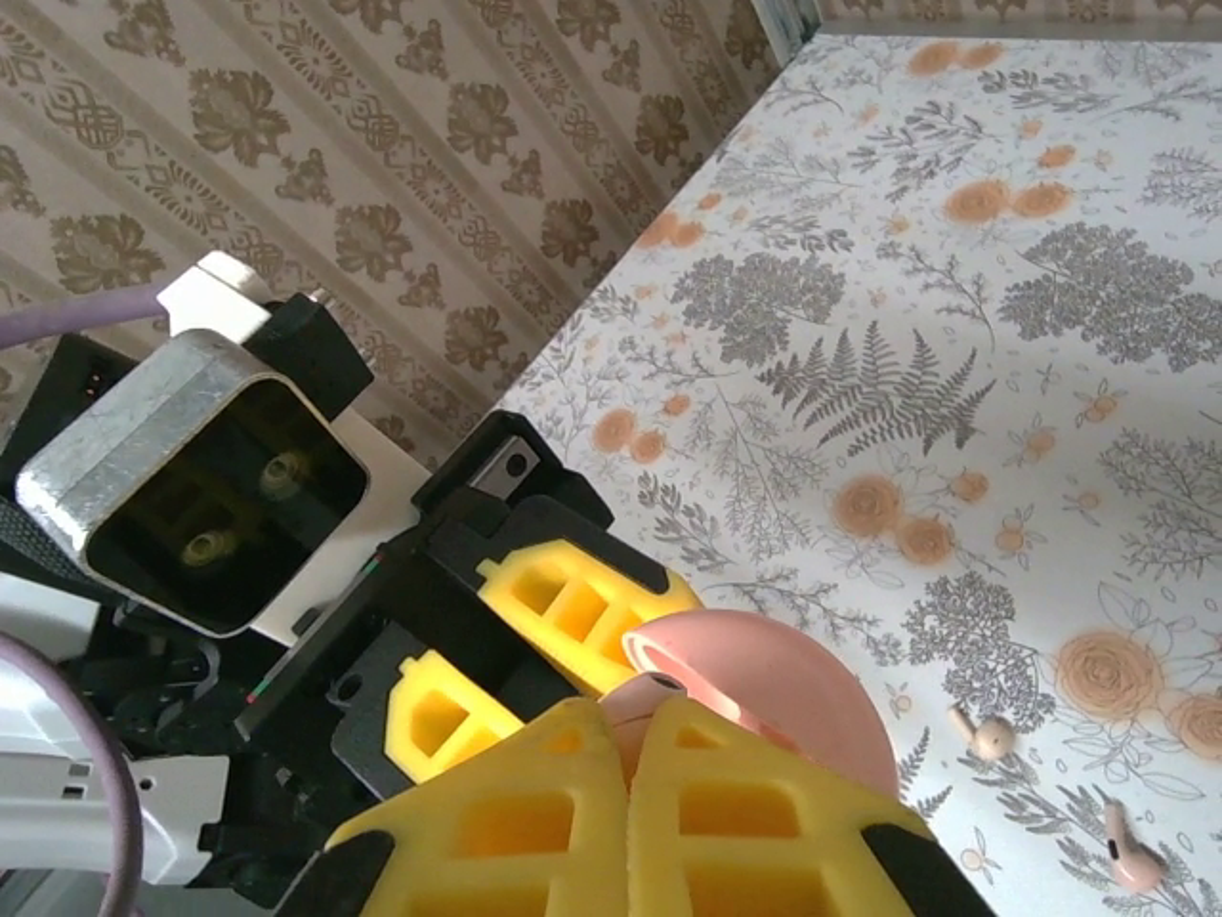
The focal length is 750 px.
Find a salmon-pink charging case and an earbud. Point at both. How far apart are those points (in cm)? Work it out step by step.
Salmon-pink charging case: at (745, 663), depth ≈ 10.9 cm
Earbud: at (1138, 874), depth ≈ 29.4 cm
Difference across the image ≈ 23.3 cm
Depth difference = 29.4 - 10.9 = 18.5 cm
Total distance = √(difference across the image² + depth difference²) = √(23.3² + 18.5²) = 29.8 cm
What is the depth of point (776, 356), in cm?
54.1
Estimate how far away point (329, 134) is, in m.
0.588
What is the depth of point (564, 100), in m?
0.685
